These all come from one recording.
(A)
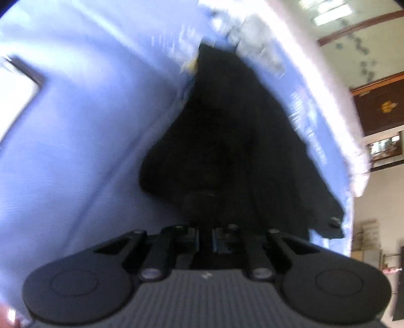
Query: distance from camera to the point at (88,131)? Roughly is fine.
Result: 15 centimeters
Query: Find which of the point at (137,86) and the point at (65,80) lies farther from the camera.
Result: the point at (137,86)
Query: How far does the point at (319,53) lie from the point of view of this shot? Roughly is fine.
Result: 89 centimeters
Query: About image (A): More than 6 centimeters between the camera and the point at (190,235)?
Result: yep
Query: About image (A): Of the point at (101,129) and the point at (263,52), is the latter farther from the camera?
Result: yep
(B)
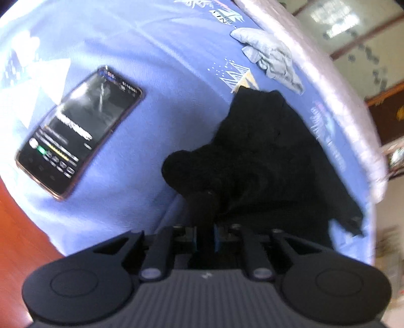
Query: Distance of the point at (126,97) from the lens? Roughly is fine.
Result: 21 centimeters
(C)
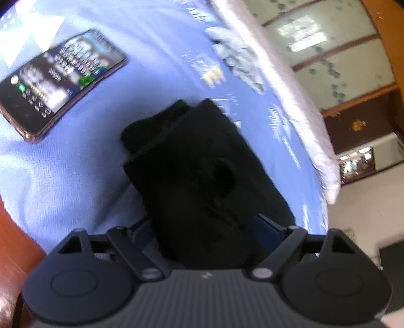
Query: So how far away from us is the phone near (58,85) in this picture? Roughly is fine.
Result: 12 centimeters
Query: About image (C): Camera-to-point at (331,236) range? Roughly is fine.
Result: 8 centimeters
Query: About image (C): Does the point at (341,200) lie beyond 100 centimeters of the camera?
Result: yep
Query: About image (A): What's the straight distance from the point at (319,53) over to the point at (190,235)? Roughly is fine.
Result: 136 centimeters
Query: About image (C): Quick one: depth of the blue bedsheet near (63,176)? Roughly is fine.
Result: 12 centimeters
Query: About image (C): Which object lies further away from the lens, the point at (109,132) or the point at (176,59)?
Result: the point at (176,59)
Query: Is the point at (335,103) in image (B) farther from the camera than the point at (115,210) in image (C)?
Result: yep
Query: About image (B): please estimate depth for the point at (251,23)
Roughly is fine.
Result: 61 centimeters
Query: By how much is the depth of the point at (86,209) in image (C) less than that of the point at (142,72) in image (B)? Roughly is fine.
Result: 12 centimeters
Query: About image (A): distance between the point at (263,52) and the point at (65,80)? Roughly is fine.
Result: 42 centimeters
